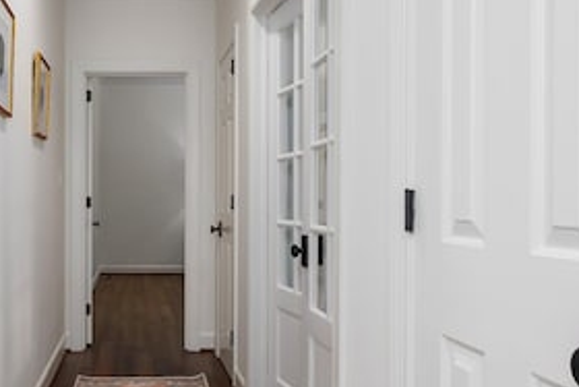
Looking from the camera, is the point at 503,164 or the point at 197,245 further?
the point at 197,245

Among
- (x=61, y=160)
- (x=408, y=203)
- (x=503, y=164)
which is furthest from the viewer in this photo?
(x=61, y=160)

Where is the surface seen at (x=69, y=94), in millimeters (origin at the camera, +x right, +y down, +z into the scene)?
(-1628, -743, 4254)

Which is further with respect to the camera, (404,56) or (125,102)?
(125,102)

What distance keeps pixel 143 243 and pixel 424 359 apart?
795 centimetres

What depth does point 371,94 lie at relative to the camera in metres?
1.69

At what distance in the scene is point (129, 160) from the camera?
8.81 metres

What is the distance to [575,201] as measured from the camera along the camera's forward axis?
3.29 feet

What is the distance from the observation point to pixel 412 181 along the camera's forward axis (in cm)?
150

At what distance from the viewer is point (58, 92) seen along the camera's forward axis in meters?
4.04

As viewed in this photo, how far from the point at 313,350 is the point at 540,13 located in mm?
1812

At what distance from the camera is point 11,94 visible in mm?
2379

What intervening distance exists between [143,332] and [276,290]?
7.62 feet

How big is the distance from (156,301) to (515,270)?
5927 mm

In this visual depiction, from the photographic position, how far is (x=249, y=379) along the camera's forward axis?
327cm

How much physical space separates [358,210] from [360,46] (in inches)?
17.6

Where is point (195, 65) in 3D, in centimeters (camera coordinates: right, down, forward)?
(-73, -98, 457)

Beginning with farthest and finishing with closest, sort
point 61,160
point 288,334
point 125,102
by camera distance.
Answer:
point 125,102 → point 61,160 → point 288,334

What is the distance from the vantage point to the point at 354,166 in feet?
5.89

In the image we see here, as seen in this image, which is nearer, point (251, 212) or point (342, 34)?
point (342, 34)

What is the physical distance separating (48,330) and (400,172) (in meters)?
2.74

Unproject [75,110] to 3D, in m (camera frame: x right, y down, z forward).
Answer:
(-1.59, -0.62, 4.29)

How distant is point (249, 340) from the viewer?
10.7ft
